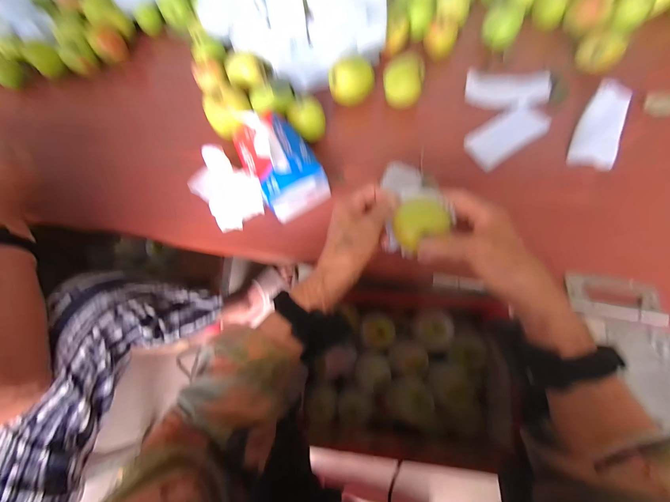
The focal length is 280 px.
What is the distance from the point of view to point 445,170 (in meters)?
0.42

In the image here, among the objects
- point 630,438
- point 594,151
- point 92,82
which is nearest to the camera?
point 630,438

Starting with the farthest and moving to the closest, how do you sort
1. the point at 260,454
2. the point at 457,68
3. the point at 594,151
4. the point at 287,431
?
the point at 457,68 → the point at 594,151 → the point at 287,431 → the point at 260,454

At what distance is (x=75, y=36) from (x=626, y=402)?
987 mm

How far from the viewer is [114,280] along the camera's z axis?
1.211ft

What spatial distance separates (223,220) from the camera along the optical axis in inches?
16.57

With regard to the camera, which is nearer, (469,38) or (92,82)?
(469,38)

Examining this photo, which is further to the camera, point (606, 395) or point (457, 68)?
point (457, 68)

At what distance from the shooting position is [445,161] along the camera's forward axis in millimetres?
428

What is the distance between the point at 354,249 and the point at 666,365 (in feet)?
2.25

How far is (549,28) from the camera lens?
0.51 metres

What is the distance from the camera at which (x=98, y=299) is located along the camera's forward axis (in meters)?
0.35

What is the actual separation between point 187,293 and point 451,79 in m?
0.60

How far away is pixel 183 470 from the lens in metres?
0.21

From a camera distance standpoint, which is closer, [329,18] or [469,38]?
[329,18]

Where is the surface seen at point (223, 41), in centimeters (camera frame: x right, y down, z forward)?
(-21.0, -39.6, 53.2)

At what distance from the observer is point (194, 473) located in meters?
0.21

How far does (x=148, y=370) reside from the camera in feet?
2.48

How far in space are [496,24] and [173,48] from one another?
70.3 centimetres

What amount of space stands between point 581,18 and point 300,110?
1.680 ft

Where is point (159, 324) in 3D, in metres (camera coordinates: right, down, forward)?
(-0.267, 0.112, 0.427)

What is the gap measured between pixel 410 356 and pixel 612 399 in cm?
33.9

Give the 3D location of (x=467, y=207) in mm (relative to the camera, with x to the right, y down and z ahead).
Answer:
(136, -44, 288)
